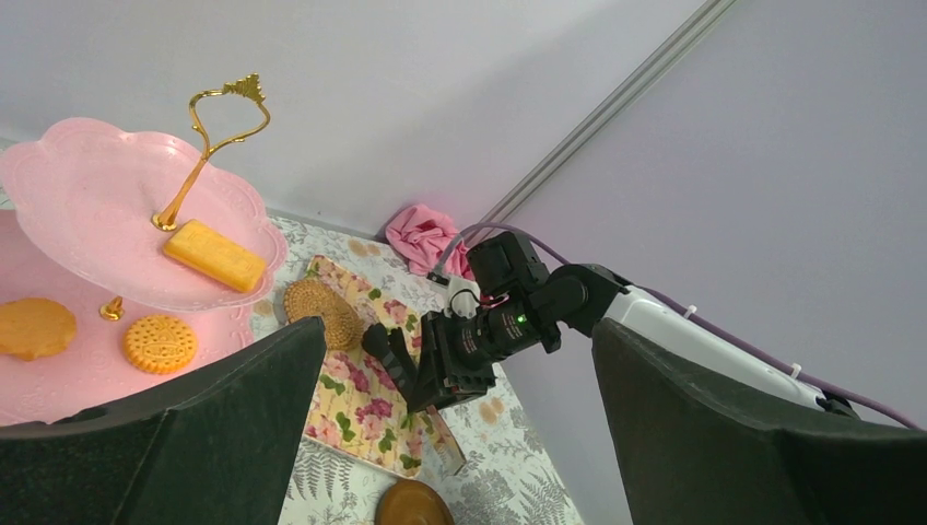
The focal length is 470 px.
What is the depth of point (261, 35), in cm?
53.4
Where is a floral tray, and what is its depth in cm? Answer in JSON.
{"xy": [359, 421], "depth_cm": 57.0}
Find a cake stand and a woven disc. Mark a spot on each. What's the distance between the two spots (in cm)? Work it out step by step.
Cake stand: at (91, 181), depth ≈ 28.1 cm
Woven disc: at (311, 300), depth ≈ 62.5 cm
Difference across the image ≈ 9.8 cm
Depth difference = 62.5 − 28.1 = 34.4 cm
Straight-line distance = √(difference across the image² + depth difference²) = √(9.8² + 34.4²) = 35.8 cm
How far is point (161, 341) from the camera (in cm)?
34.2
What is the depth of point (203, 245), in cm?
29.6
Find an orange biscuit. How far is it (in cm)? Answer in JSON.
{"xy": [159, 341], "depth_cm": 34.2}
